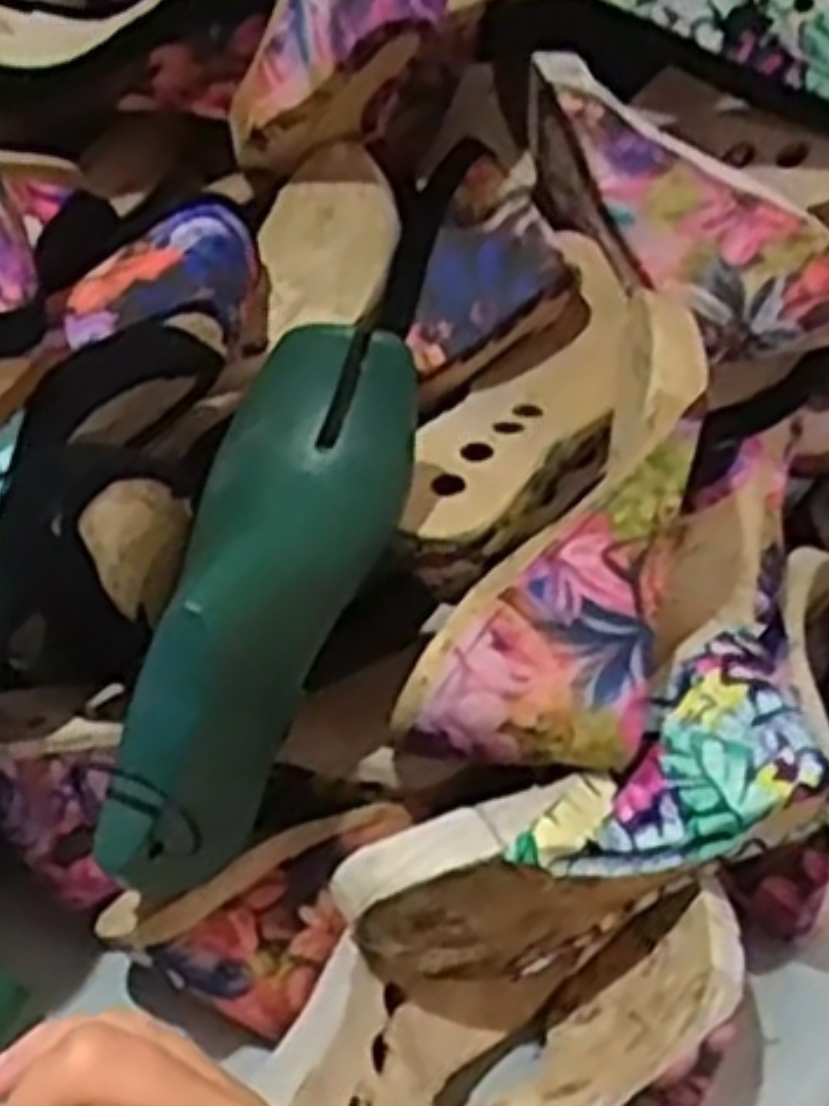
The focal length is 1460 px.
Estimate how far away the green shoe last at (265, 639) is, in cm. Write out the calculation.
Opposite edges: (377, 331), (163, 899)
Physical span ≈ 23.0 cm
Span in pixels = √((377 − 163)² + (899 − 331)²) = 607 px
Distance from the camera = focal length × physical span ÷ span in pixels = 1460 × 23.0 ÷ 607 = 55.3 cm
